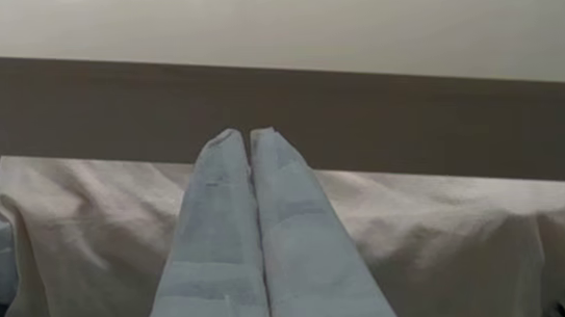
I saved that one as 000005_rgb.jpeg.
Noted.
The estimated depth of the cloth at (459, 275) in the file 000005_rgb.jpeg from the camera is 82.2 cm.
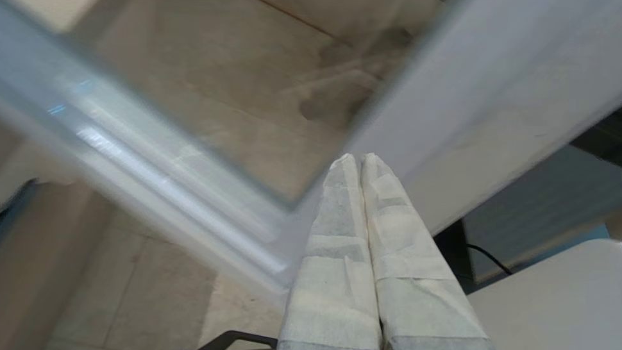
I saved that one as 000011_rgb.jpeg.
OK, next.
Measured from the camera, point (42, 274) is 72.7 cm away.
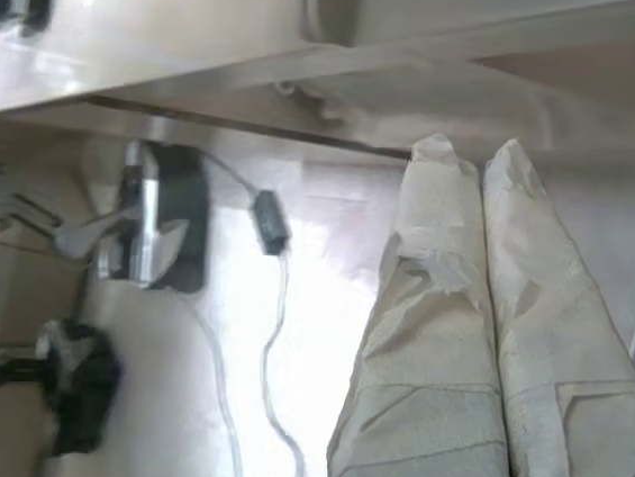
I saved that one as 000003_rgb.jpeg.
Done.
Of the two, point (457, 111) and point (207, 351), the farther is point (207, 351).
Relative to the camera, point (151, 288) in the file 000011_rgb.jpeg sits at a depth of 118.4 cm.
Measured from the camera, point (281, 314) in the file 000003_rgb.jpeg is 240.3 cm away.
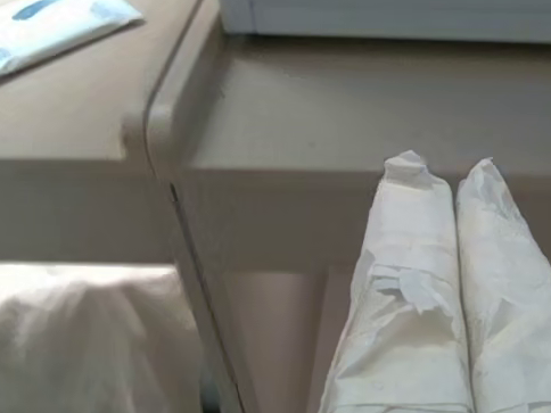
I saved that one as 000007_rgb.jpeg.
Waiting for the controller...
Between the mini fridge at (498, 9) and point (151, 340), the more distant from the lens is point (151, 340).
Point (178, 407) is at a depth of 80.7 cm.
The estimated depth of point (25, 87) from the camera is 52.6 cm.
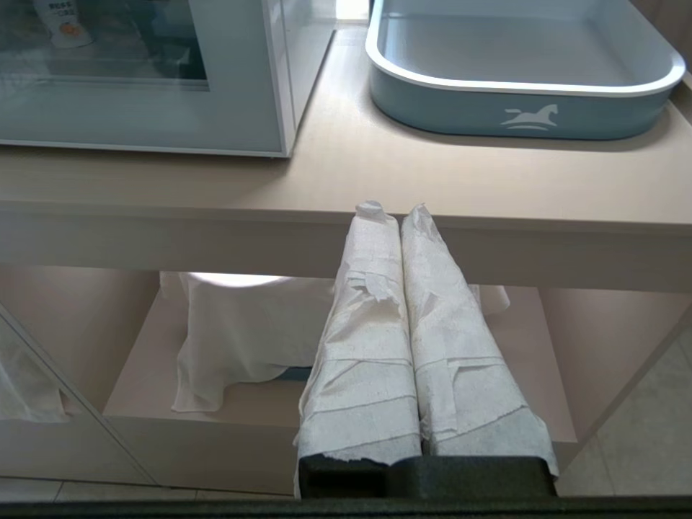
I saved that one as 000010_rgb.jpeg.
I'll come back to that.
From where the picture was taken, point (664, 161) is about 47.0 cm away.
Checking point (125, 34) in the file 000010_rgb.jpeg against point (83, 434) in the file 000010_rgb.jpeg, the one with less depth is point (125, 34) in the file 000010_rgb.jpeg.
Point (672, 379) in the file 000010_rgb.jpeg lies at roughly 127.6 cm from the camera.
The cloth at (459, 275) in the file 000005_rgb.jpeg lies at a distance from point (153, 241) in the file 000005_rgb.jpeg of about 36.2 cm.
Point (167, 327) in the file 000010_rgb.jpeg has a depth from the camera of 94.1 cm.
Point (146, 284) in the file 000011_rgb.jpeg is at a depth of 118.5 cm.
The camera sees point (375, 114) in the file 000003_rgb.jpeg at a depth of 135.3 cm.
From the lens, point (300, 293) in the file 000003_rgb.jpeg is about 231.3 cm away.
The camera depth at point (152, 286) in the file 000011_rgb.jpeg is 119.0 cm.
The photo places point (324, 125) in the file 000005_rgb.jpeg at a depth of 52.9 cm.
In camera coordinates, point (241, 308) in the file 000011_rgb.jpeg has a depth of 126.0 cm.
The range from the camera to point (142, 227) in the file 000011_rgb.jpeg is 127.1 cm.
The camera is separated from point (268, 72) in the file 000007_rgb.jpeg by 50.3 cm.
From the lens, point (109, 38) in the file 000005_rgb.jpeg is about 50.2 cm away.
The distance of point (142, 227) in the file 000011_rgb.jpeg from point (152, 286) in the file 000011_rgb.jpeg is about 18.7 cm.
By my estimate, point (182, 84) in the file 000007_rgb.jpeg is 45.9 cm from the camera.
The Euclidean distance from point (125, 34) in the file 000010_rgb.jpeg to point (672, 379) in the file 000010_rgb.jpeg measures 150.3 cm.
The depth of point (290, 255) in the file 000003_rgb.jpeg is 237.7 cm.
